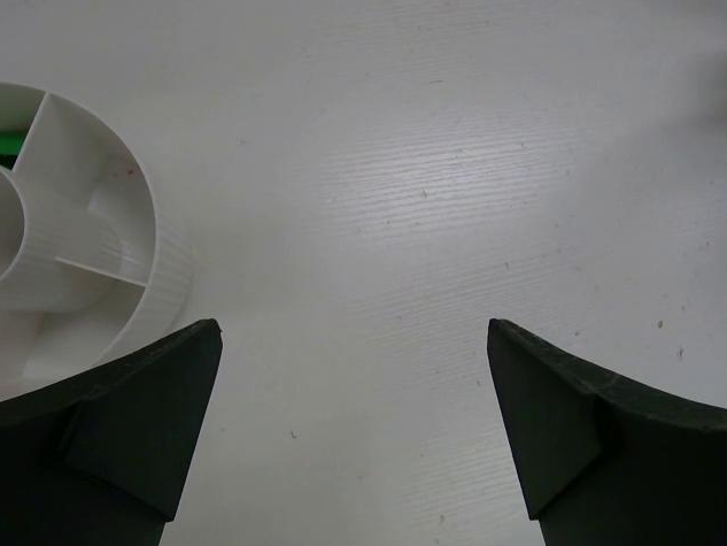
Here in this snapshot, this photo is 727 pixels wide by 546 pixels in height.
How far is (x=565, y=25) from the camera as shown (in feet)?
1.181

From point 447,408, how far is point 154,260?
21.2 cm

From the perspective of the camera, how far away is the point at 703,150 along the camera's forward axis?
364mm

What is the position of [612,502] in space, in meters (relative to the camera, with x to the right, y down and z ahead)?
(0.042, 0.038, 0.073)

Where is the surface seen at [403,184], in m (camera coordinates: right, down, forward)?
(0.029, -0.064, 0.327)

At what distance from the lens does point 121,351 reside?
21.4 centimetres

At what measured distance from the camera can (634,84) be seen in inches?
14.26

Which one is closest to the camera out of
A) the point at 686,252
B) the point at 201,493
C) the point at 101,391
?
the point at 101,391

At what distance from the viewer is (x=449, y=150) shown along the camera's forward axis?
334 mm

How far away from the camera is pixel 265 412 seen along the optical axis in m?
0.296

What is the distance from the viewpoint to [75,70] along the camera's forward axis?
0.307m

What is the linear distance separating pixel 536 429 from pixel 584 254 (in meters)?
0.269

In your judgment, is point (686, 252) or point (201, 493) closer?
point (201, 493)

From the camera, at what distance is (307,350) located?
0.304 meters

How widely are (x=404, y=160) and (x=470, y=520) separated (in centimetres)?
25.7

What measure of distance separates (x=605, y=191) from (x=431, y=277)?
0.158 metres

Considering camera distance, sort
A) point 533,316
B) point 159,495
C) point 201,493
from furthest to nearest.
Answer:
point 533,316 → point 201,493 → point 159,495

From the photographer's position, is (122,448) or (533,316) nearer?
(122,448)

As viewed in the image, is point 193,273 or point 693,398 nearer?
point 193,273

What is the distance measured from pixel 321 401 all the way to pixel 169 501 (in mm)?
191

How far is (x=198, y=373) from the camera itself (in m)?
0.134

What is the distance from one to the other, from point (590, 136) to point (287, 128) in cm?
23.5

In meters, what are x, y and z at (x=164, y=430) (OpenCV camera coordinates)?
(-0.050, 0.039, 0.112)
